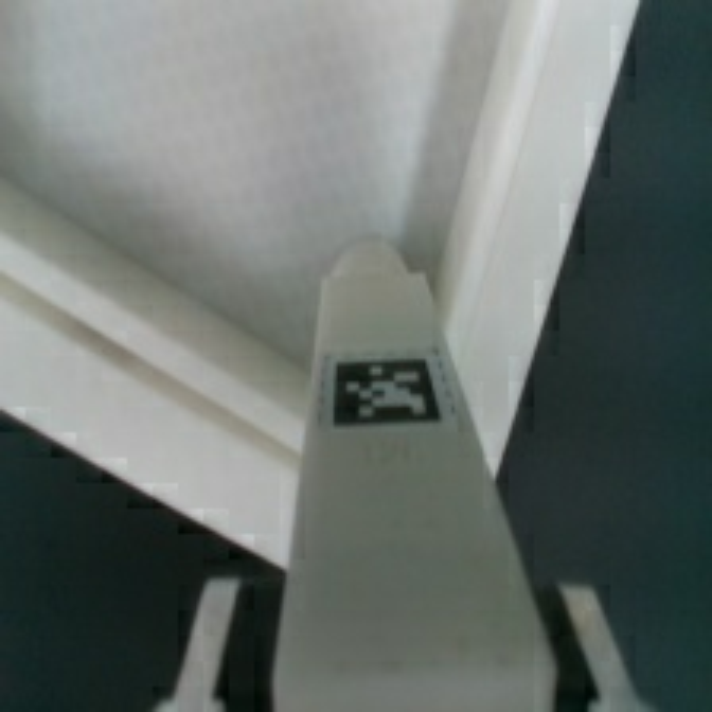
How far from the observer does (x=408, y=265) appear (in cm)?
17.5

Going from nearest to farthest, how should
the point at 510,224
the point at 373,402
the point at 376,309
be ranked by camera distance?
1. the point at 373,402
2. the point at 376,309
3. the point at 510,224

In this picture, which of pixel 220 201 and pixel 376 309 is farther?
pixel 220 201

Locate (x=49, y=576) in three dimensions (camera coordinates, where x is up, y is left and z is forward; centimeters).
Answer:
(-4.9, 12.0, 19.4)

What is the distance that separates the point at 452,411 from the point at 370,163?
9.1cm

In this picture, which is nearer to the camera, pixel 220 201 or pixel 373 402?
pixel 373 402

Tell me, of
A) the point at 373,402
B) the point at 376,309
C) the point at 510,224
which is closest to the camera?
the point at 373,402

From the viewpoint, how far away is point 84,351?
14.9cm

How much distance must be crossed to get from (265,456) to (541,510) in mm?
111

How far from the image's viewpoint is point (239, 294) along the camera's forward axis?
6.90 inches

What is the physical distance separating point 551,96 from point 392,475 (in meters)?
0.096

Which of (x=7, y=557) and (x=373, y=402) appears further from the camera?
(x=7, y=557)

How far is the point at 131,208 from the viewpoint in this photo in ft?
0.553

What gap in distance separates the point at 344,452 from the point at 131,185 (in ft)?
0.395

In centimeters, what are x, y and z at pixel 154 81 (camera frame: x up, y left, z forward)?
(4.9, 6.6, 16.2)

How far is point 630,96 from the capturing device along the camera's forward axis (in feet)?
0.560

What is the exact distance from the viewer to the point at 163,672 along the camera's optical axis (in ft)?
0.671

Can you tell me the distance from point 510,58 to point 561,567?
0.387ft

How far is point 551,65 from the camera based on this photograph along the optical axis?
141 millimetres

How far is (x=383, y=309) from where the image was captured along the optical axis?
119 mm

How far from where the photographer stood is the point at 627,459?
0.643 feet

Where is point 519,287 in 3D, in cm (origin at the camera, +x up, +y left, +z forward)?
(1.1, -4.8, 15.2)

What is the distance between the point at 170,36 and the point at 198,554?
0.351 feet
